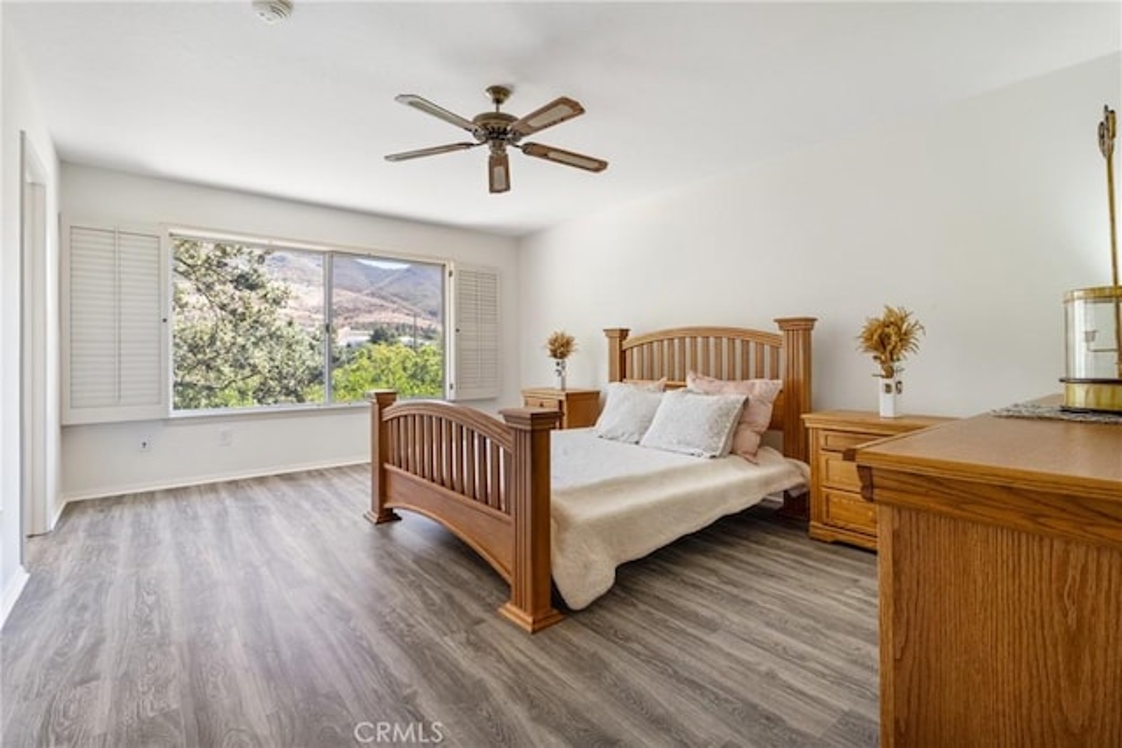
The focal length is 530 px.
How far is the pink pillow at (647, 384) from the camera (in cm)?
429.9
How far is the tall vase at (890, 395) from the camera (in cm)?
300.6
